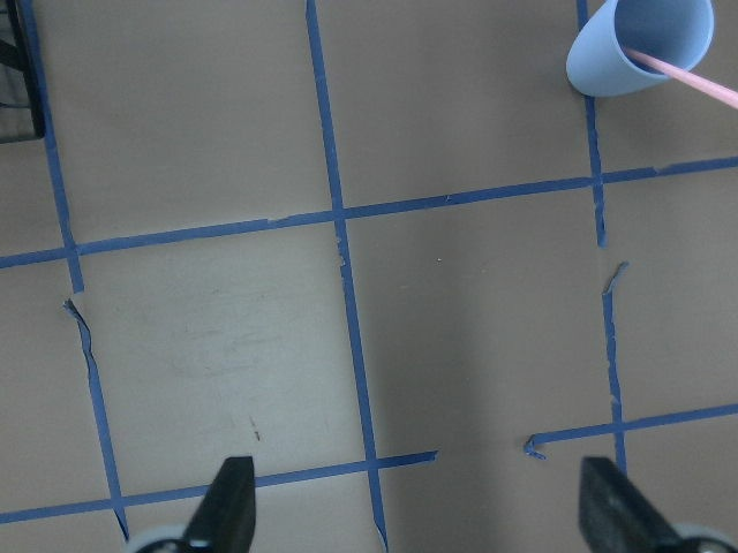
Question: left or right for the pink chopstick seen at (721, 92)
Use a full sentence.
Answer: Relative to the gripper, the pink chopstick seen at (721, 92) is on the right.

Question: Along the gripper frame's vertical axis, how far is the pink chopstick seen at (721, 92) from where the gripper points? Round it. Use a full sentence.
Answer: The up/down offset of the pink chopstick seen at (721, 92) from the tool axis, in the tool frame, is 16 centimetres up.

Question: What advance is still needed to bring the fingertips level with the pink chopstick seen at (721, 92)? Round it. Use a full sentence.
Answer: The fingertips would draw level with the pink chopstick seen at (721, 92) after a forward move of 23 centimetres.

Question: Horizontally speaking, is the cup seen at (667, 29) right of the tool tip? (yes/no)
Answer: yes

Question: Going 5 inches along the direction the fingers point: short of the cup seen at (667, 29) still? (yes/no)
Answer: yes

